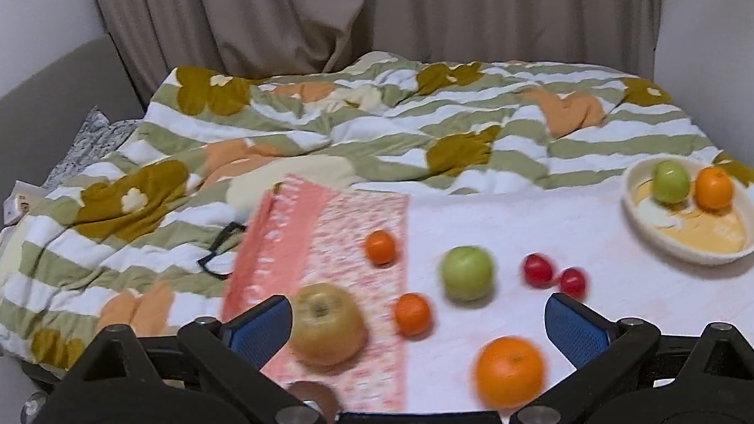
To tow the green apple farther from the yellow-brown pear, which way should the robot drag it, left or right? right
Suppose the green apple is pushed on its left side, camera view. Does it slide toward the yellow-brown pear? no
